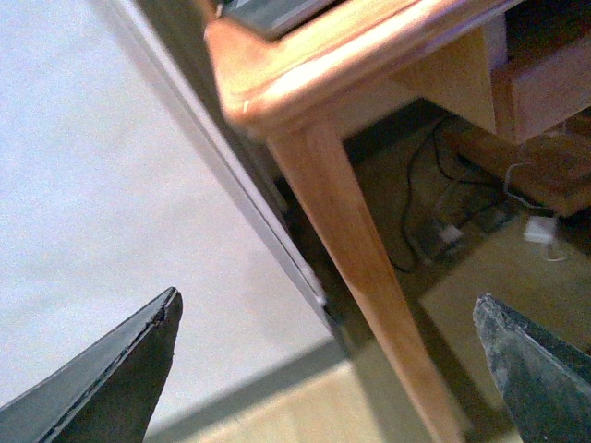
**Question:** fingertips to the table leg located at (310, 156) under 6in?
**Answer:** yep

